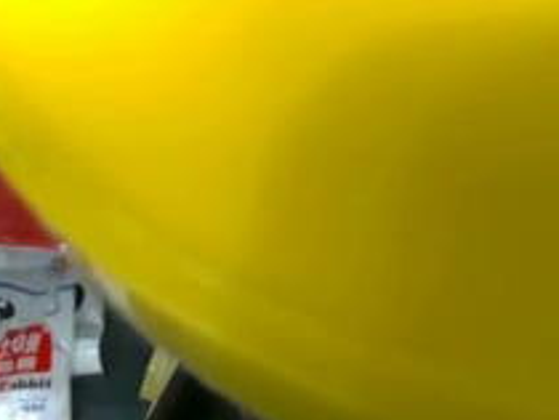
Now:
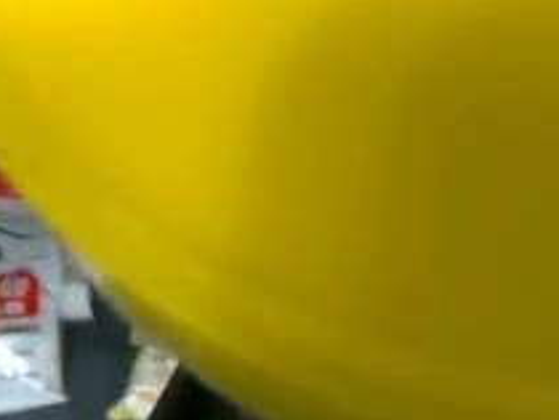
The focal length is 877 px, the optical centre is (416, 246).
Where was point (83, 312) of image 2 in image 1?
[94, 367]
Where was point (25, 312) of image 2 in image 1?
[37, 367]
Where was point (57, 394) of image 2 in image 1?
out of view
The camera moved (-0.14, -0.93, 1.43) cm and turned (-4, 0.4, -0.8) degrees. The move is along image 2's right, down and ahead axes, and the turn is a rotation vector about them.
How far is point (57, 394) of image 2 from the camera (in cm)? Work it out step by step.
In image 1: out of view, so can't triangulate
Estimated depth ≈ 72.1 cm
